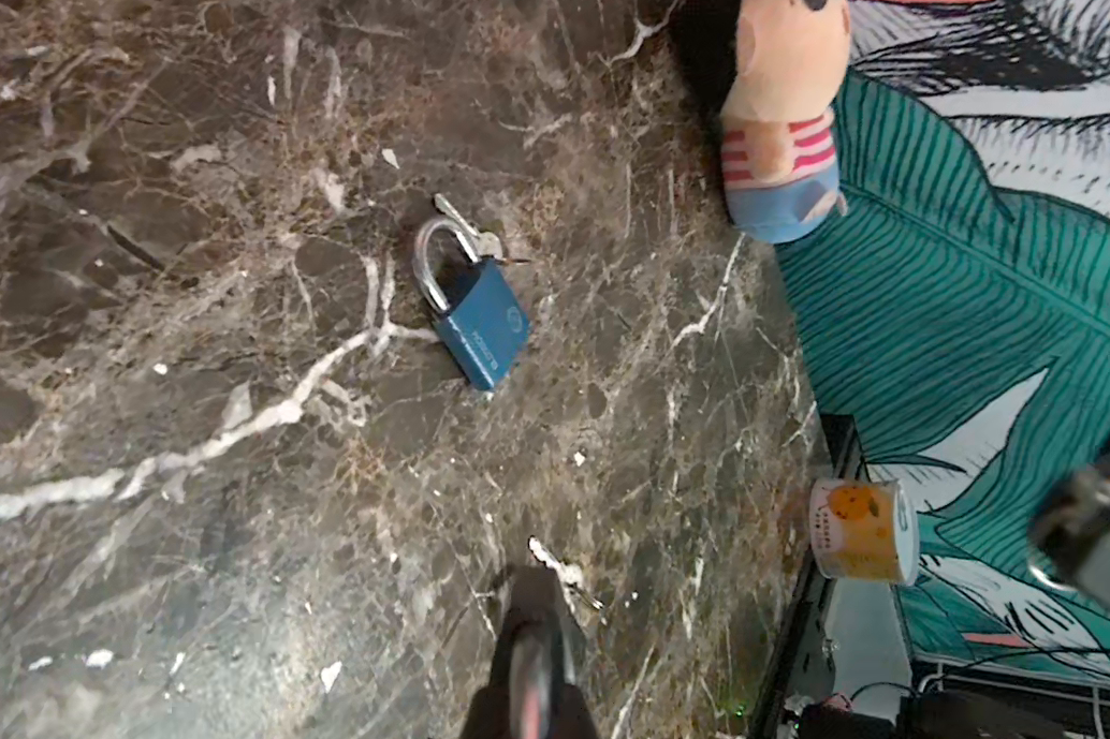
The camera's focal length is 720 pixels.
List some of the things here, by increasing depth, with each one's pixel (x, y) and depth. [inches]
blue padlock: [484, 326]; 10.9 in
orange and white container: [859, 530]; 21.6 in

